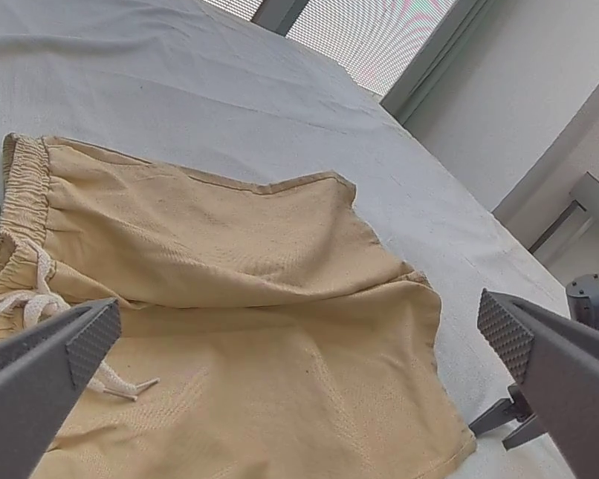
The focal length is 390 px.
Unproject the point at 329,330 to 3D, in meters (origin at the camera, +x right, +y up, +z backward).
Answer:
(0.029, -0.088, -0.386)

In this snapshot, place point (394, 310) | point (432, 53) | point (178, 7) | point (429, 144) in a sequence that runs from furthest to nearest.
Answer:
point (429, 144) > point (432, 53) > point (178, 7) > point (394, 310)

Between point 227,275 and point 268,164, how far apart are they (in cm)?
30.0

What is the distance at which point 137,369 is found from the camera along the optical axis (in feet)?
0.80

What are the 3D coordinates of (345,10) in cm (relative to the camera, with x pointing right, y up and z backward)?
(22.0, 101.4, -151.0)

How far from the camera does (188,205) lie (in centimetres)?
36.2

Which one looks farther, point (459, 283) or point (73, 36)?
point (459, 283)

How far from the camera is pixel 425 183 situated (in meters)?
1.01

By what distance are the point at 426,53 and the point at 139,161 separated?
205.7 cm

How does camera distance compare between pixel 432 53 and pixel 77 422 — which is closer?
pixel 77 422

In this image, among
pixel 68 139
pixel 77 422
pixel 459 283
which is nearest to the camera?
pixel 77 422

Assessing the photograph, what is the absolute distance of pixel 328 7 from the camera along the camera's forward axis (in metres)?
1.45

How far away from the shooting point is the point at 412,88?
2.04m

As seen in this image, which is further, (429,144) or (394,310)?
(429,144)

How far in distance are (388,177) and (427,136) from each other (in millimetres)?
1509

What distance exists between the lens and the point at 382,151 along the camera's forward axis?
0.98 m

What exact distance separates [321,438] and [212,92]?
0.53 meters

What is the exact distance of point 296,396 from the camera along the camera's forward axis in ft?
0.99

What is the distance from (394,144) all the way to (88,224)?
1.02m

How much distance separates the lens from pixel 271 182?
1.721 ft

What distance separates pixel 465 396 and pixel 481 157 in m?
1.90

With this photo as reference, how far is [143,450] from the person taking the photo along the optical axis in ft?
0.67

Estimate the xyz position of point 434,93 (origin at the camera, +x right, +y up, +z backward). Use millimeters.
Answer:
(813, 824, -2098)
